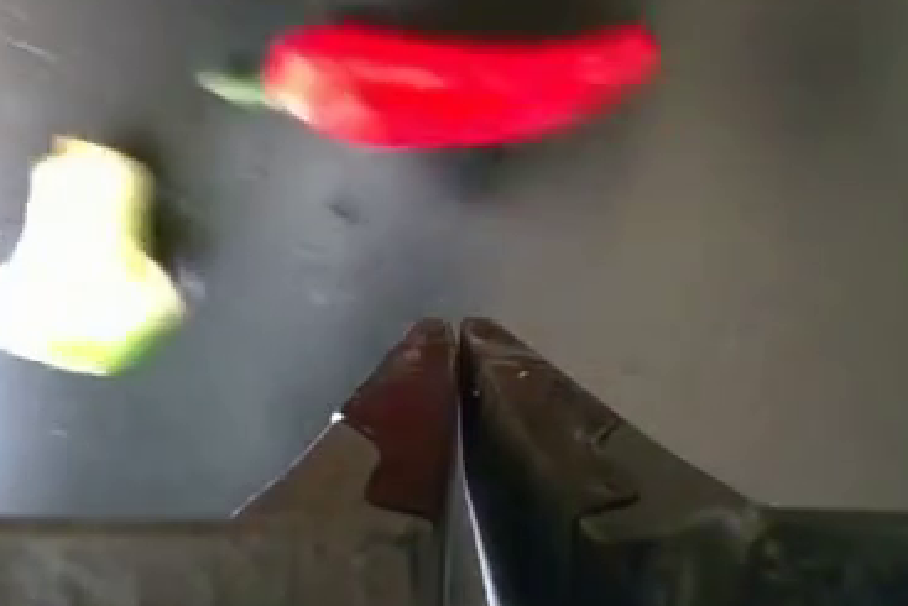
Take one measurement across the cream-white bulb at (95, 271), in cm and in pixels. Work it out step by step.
Actual size ≈ 3.0 cm
Edges: (23, 231), (179, 318)
Size in the image = √((179 - 23)² + (318 - 231)²) = 179 px
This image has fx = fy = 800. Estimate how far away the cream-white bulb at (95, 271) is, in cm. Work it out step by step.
Depth = focal length · actual size / size in the image = 800 · 3.0 / 179 = 13.4 cm
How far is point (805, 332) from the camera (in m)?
0.127
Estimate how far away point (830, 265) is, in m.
0.122
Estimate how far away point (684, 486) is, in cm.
6.2
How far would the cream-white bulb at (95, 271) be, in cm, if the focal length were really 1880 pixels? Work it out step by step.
Depth = focal length · actual size / size in the image = 1880 · 3.0 / 179 = 31.5 cm
